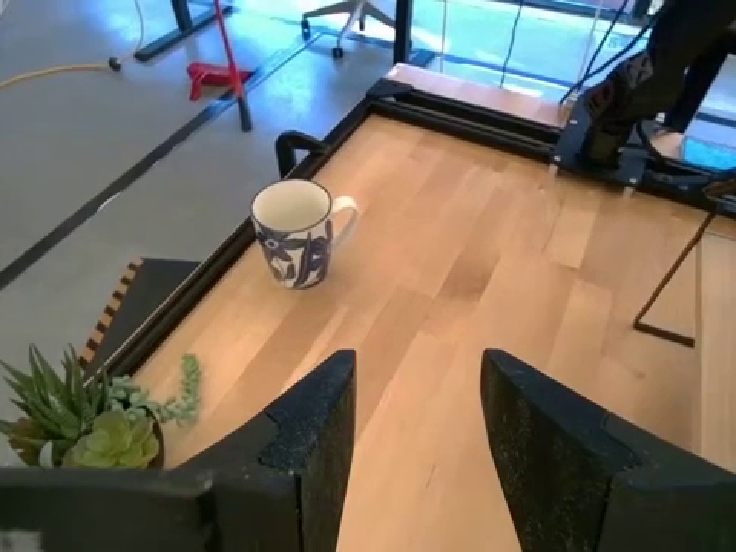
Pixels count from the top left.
Q: What is the position of the mug in centimeters, measured from the camera along the axes x right, y down, z forward?
A: (-8.4, -7.9, 53.8)
Q: quick one: x, y, z of the spiky green plant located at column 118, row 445 from the camera in centimeters? axes x right, y down, z forward.
A: (-20.1, 13.1, 39.3)
